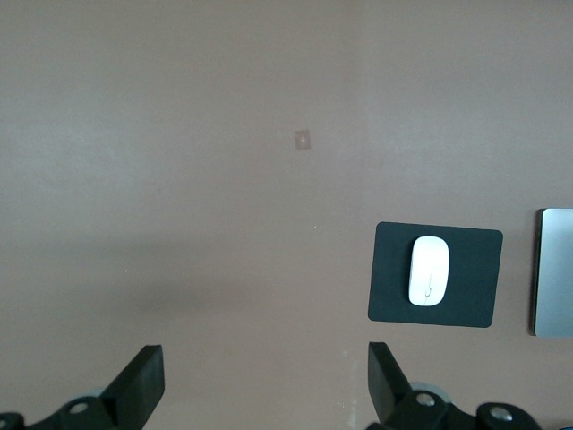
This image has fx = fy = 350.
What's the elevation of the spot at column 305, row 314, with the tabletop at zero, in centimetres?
0.0 cm

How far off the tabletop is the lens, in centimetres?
54.6 cm

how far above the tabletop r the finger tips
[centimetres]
38.9 cm

